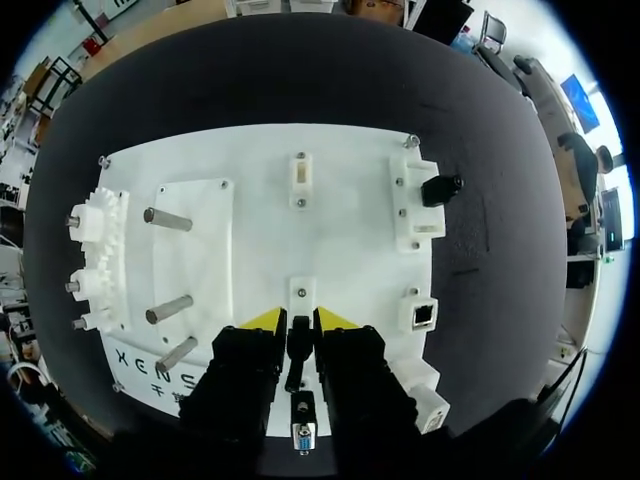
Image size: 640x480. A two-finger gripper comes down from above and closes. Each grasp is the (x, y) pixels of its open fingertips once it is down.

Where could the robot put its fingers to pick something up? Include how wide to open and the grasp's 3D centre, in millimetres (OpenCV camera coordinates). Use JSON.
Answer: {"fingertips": [[273, 180], [327, 181]], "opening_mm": 34, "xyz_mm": [-5, -34, 131]}

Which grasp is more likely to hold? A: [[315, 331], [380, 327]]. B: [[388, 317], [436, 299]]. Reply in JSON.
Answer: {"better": "B", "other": "misses"}

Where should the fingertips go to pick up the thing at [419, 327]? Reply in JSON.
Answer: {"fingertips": [[375, 321], [446, 305]]}

